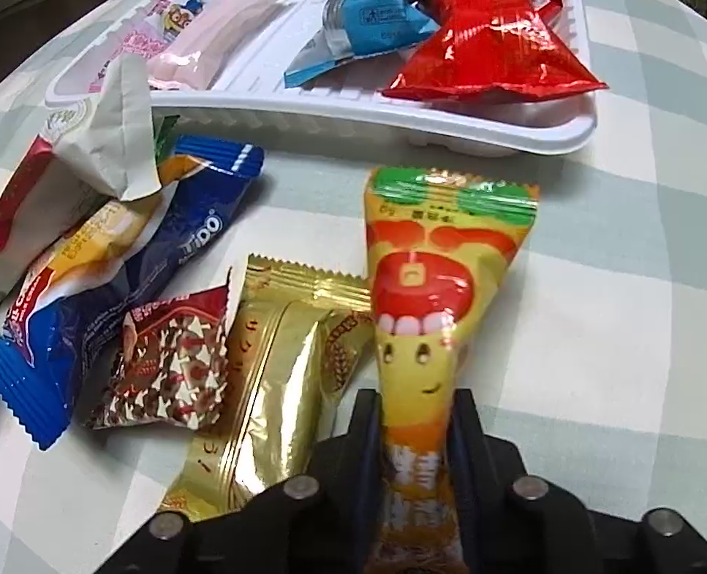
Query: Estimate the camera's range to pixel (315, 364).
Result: 0.109 m
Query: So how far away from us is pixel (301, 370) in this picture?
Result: 0.108 m
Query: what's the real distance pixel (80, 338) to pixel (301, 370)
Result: 0.065 m
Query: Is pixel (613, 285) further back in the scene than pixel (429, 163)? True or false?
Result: false
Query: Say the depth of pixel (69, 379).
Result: 0.104 m
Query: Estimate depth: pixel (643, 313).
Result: 0.122 m
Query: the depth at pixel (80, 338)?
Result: 0.110 m
